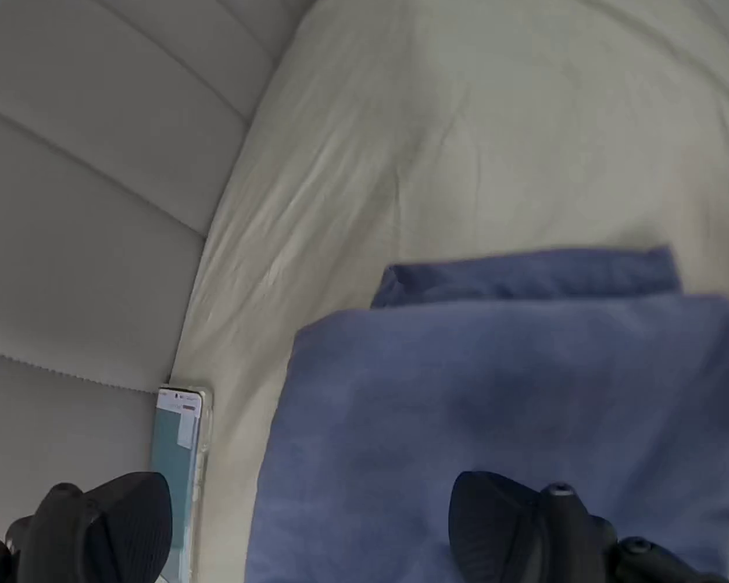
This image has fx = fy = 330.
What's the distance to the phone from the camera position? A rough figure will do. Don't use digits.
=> eight inches
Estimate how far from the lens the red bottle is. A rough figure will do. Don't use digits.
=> not in view
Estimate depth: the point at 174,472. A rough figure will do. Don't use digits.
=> eight inches
